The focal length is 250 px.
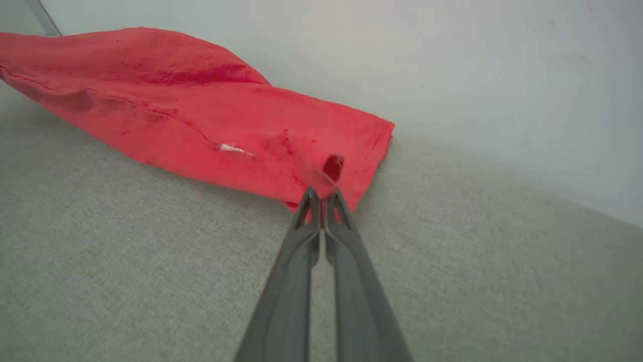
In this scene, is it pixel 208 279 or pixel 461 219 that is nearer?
pixel 208 279

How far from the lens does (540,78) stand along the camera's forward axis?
0.301m

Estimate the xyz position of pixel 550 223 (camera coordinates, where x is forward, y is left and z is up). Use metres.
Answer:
(0.203, -0.199, -0.040)

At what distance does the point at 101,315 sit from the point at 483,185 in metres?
0.304

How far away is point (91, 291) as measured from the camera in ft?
0.466

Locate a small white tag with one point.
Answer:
(231, 148)

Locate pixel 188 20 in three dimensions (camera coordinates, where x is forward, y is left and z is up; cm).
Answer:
(47.7, 25.9, 31.2)

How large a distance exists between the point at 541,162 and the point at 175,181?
19.43 inches

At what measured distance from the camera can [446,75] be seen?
348mm

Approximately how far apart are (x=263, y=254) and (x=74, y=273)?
0.393 feet

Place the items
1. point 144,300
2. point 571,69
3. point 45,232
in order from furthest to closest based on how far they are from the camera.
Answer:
point 571,69 → point 45,232 → point 144,300

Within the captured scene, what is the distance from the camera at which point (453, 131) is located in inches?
15.72

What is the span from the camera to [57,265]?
0.150 meters

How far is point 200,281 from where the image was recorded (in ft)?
0.491

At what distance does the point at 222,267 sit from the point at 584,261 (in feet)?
0.887

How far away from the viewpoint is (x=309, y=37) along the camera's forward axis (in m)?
0.399

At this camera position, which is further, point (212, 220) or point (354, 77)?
point (354, 77)

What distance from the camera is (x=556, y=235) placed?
19.5 centimetres

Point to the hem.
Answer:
(326, 176)
